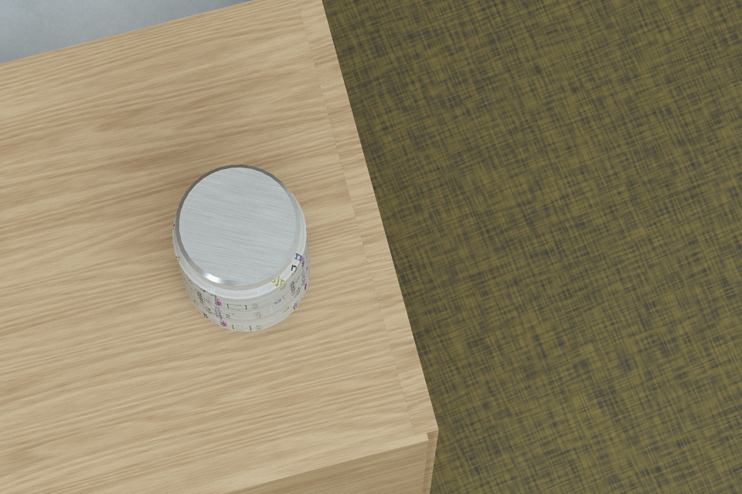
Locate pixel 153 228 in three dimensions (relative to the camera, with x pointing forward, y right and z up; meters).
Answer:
(1.454, -0.111, 0.009)

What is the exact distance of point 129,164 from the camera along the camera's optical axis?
4.796 ft

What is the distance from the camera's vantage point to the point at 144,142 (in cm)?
146.4

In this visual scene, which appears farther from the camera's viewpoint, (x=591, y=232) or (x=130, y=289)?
(x=591, y=232)

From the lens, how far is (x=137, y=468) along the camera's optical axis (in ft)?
4.680

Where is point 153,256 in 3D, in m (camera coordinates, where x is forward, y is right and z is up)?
(1.451, -0.111, -0.005)

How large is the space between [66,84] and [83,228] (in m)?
0.077

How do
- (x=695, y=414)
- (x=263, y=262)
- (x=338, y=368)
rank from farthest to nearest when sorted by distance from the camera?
(x=695, y=414) > (x=338, y=368) > (x=263, y=262)

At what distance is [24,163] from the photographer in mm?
1462

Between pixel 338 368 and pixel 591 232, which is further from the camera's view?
pixel 591 232

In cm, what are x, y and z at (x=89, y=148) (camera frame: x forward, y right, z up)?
(146.4, -14.5, 5.1)

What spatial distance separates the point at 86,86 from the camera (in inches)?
57.92

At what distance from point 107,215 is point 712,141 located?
2.023ft

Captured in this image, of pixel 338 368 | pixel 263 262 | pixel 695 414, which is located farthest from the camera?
pixel 695 414

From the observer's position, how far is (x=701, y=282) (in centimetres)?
192.5

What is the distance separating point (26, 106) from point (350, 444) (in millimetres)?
243

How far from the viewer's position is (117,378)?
143.7 centimetres

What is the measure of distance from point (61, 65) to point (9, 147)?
0.051 m

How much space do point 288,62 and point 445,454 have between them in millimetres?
494

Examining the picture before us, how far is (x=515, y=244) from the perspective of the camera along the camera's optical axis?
1.931 meters

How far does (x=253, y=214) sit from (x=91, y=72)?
17.1cm

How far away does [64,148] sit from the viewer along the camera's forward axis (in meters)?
1.464

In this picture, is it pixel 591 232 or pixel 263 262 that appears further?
pixel 591 232
